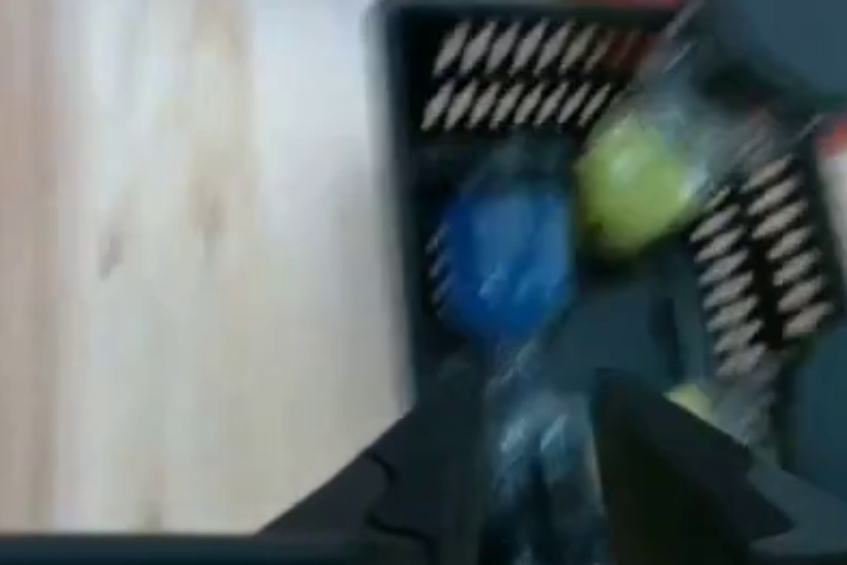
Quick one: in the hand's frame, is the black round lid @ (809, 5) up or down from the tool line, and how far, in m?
Shift 0.057 m up.
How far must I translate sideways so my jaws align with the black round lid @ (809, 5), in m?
Maybe 0.049 m right.
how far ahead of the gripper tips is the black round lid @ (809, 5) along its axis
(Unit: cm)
Approx. 3.7 cm.
